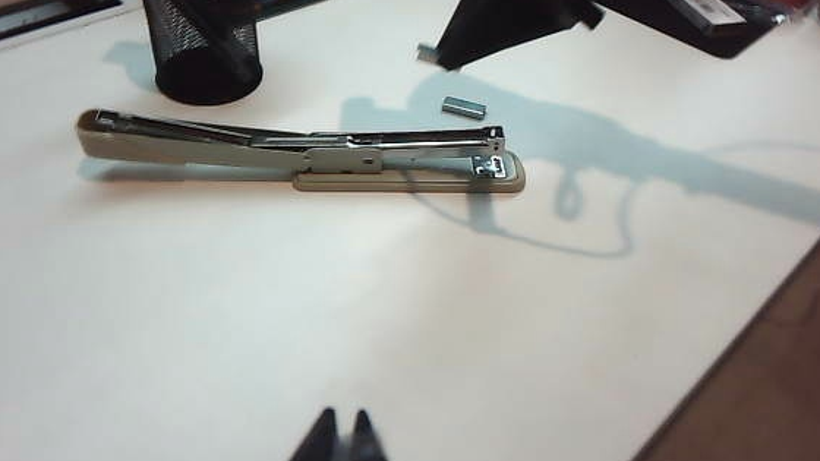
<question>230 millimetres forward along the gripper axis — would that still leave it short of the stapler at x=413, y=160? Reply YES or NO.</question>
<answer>YES</answer>
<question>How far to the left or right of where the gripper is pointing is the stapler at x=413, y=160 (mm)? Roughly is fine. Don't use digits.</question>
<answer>right ten millimetres</answer>
